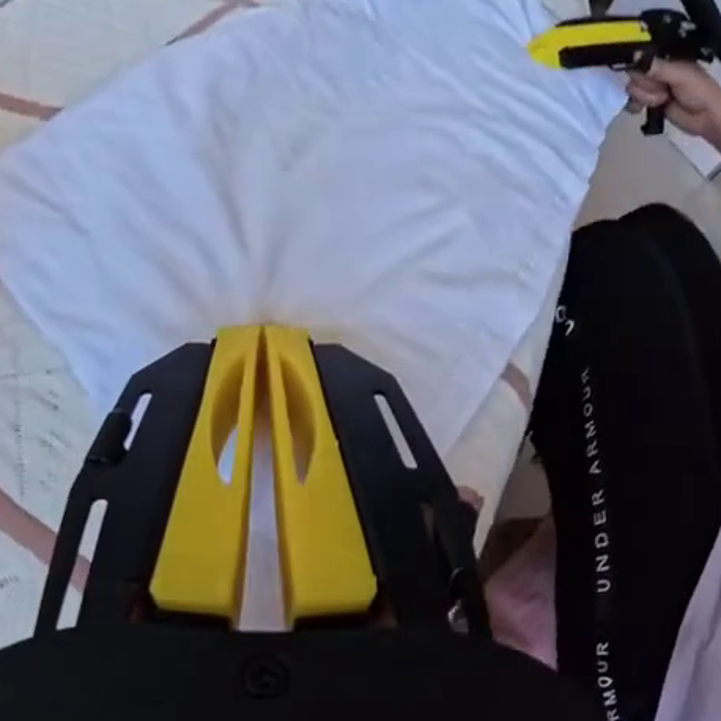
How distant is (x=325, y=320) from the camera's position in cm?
17.6

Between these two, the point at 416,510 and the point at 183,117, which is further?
the point at 183,117

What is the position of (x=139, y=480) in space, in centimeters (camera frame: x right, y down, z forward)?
(-4.0, 2.3, 7.3)

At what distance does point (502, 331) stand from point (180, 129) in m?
0.183

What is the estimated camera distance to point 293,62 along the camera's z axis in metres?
0.224

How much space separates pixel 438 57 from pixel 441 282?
0.196m

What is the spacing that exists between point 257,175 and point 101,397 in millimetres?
119

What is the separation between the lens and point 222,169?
0.181 m

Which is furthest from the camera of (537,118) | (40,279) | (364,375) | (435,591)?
(537,118)

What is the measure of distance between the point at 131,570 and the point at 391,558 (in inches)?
1.67

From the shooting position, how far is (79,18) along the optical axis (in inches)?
7.87

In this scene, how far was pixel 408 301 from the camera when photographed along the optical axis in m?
0.192

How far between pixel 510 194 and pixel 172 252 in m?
0.195

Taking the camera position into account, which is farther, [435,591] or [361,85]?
[361,85]

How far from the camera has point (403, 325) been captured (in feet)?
0.616

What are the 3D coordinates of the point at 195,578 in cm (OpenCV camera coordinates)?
(-2.4, 3.5, 6.2)

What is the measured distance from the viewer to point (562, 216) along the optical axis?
0.271m

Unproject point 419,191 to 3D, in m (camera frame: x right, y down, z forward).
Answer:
(0.033, -0.085, 0.217)

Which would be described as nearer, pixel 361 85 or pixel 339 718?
pixel 339 718

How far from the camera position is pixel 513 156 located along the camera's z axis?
0.263 m

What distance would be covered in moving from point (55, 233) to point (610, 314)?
38.9 centimetres

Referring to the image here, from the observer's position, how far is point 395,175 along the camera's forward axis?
215 mm

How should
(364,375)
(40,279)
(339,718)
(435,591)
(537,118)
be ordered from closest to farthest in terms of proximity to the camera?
(339,718) < (435,591) < (364,375) < (40,279) < (537,118)
